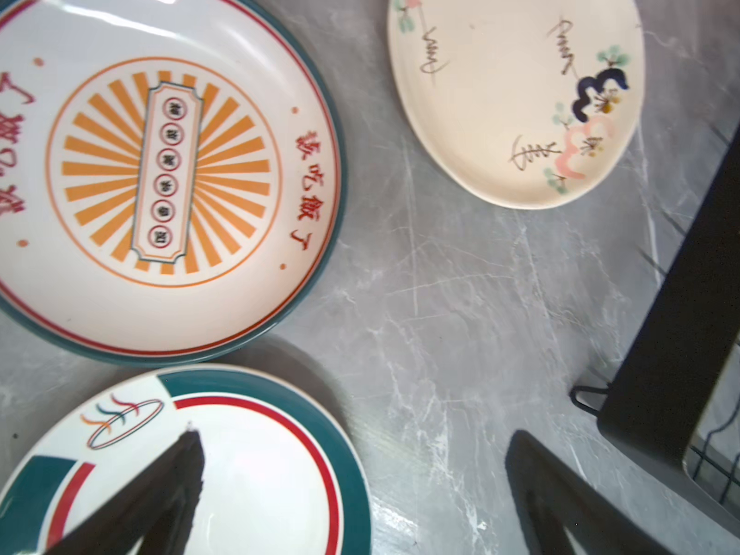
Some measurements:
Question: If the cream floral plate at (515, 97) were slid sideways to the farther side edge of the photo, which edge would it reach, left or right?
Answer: left

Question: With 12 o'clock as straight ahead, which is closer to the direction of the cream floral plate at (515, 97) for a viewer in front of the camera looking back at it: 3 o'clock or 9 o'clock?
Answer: 9 o'clock

